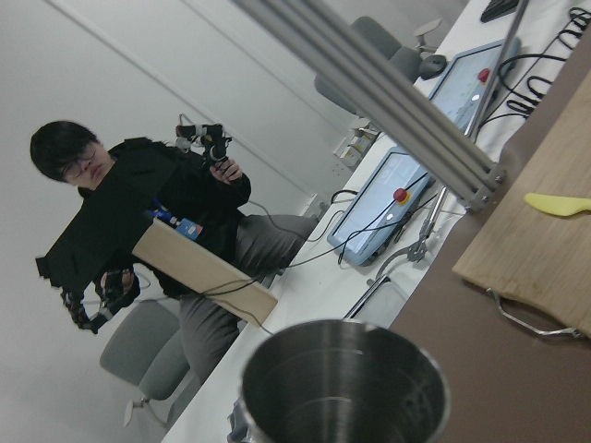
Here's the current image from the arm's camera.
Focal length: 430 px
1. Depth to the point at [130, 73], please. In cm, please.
around 219.4 cm
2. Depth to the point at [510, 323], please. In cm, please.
around 44.0 cm
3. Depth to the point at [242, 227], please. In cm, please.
around 149.1 cm
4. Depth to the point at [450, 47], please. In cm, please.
around 125.4 cm
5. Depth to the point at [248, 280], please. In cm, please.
around 115.1 cm
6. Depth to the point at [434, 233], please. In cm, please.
around 79.3 cm
